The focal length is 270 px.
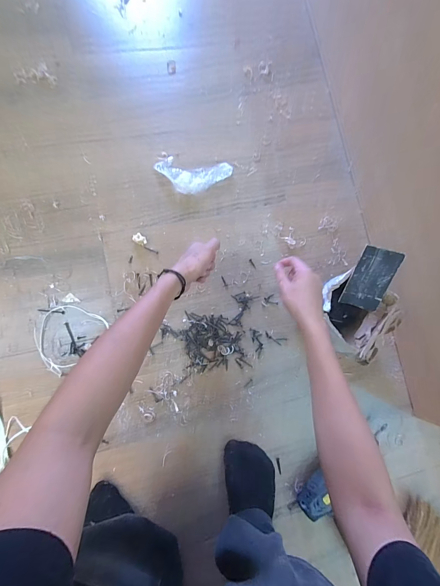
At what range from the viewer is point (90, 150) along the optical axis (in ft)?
1.826

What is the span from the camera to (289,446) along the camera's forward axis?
1.767ft

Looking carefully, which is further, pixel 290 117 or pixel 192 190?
pixel 290 117

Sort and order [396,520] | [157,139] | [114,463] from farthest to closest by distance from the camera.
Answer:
[157,139]
[114,463]
[396,520]

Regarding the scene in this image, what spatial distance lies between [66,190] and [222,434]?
56.4 cm

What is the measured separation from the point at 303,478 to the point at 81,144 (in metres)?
0.801

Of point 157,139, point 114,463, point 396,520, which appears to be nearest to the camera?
point 396,520

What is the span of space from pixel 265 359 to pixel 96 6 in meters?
0.845

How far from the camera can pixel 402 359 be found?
577mm

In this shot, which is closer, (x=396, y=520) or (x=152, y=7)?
(x=396, y=520)

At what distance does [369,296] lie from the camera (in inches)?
19.45

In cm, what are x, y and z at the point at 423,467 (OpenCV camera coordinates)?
(42.2, 36.2, 56.6)

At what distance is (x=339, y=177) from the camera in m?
0.619

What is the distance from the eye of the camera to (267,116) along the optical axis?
61.7cm

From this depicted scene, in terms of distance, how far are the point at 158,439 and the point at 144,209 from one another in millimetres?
448

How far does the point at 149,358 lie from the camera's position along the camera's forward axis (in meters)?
0.523

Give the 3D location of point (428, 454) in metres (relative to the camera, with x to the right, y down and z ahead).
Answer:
(0.436, 0.337, 0.568)

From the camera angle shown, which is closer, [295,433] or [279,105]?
[295,433]

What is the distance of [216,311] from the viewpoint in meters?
0.551

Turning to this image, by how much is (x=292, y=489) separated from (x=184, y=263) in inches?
18.92

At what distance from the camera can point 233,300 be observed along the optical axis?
1.830ft

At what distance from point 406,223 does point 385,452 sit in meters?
0.462

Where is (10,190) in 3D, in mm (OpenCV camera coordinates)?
(-400, -197, 520)
